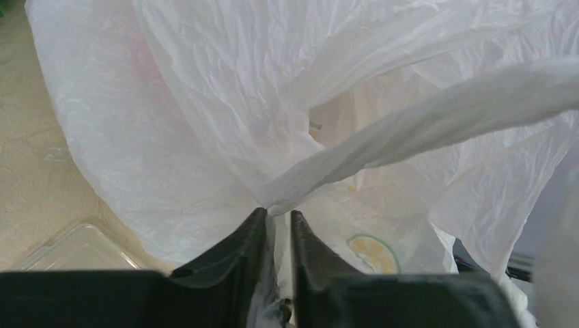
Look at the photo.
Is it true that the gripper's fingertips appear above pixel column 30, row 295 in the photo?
Yes.
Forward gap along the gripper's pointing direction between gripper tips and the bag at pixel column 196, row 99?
Close to 6.7 centimetres.
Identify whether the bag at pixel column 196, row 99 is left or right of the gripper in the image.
For the bag at pixel column 196, row 99, it's left.
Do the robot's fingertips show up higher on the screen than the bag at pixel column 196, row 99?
No.
